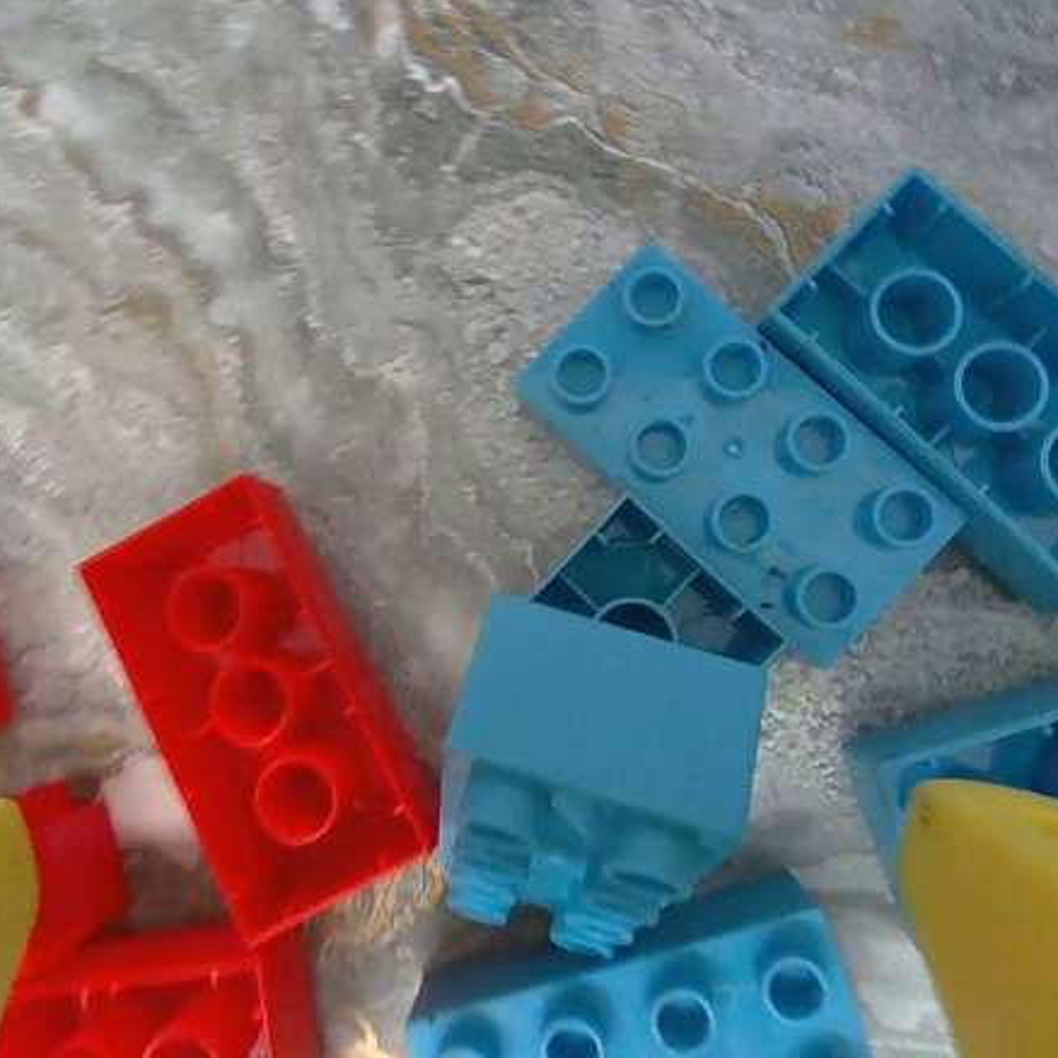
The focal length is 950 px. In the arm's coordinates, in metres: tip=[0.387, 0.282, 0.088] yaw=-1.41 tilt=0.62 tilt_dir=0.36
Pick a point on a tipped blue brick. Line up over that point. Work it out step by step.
Tipped blue brick: pixel (609, 745)
Going straight down, the gripper lands at: (469, 830)
Error right in the image ≈ 0.015 m
Error up in the image ≈ 0.009 m
Image right, in the arm's axes = (cos(yaw), sin(yaw)) = (cos(-1.41), sin(-1.41)) = (0.160, -0.987)
Image up, in the arm's axes = (-sin(yaw), cos(yaw)) = (0.987, 0.160)
Move = error right · image right + error up · image up = 0.015 · (0.160, -0.987) + 0.009 · (0.987, 0.160) = (0.011, -0.013) m
Goal = tip + move = (0.387, 0.282) + (0.011, -0.013) = (0.398, 0.269) m
Length of the move = √(0.011² + (-0.013)²) = 0.017 m
Lined up before moving (within 0.02 m)? 0.017 < 0.02, so yes
